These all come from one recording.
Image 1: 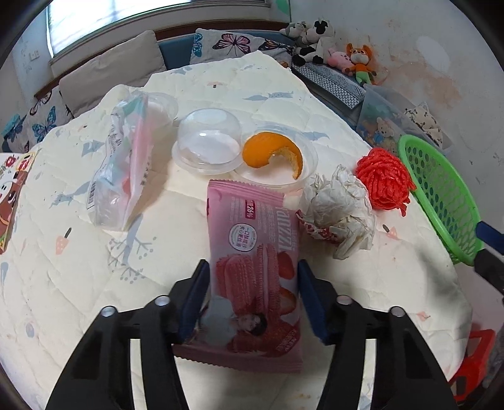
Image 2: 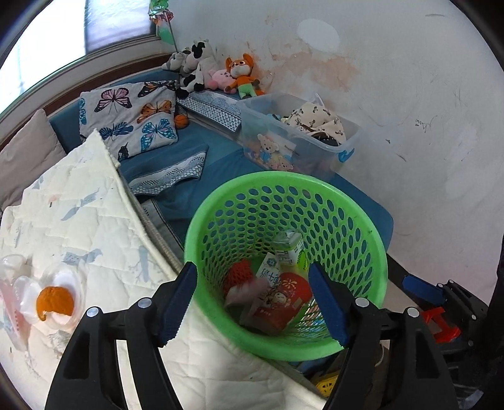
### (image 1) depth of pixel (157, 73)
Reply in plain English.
12.4 inches from the camera.

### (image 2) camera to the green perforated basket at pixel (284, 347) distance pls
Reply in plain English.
Close to 6.0 inches.

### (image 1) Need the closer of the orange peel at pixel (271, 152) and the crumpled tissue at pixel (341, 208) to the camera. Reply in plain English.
The nearer one is the crumpled tissue.

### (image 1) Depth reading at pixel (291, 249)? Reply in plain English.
4.6 inches, roughly.

